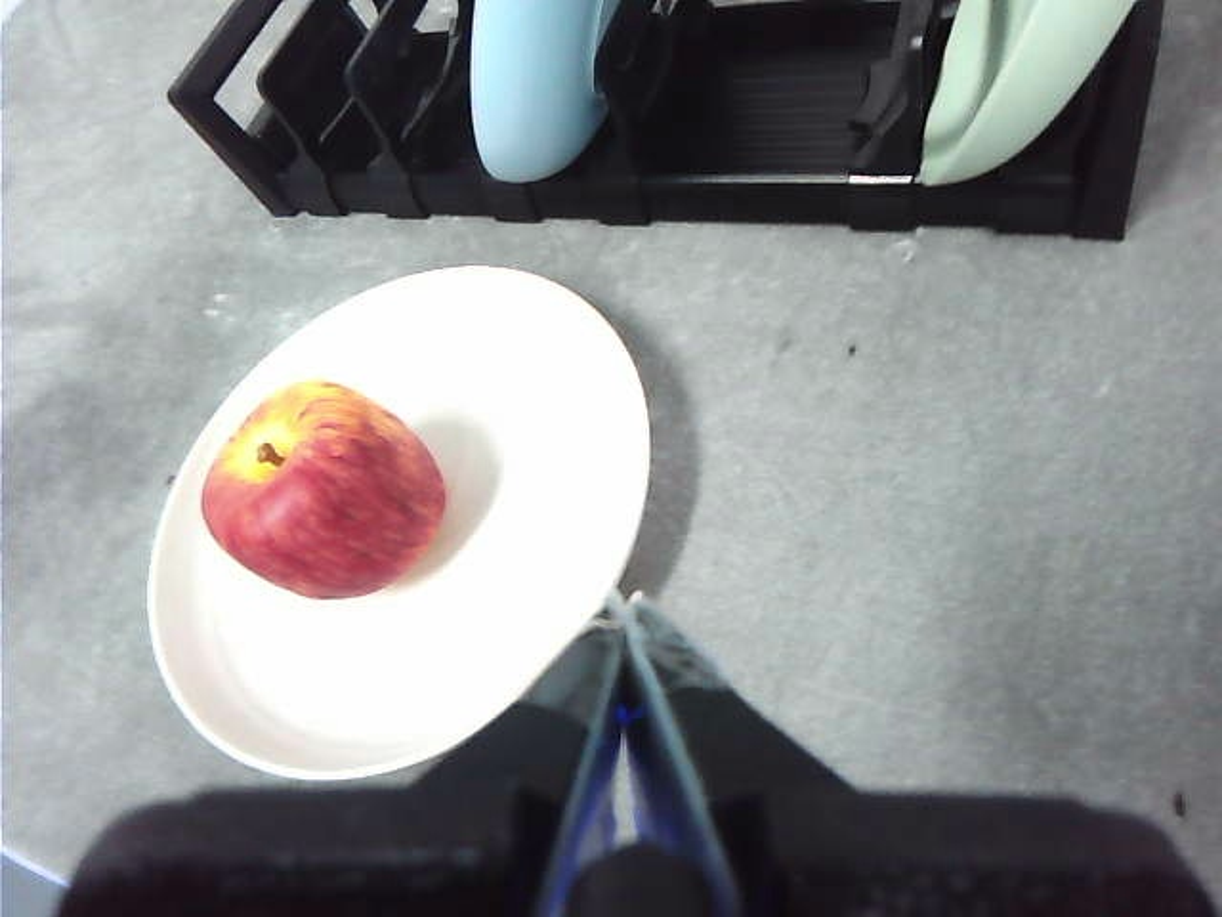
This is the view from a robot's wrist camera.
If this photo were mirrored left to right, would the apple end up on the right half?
yes
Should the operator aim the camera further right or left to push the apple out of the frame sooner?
right
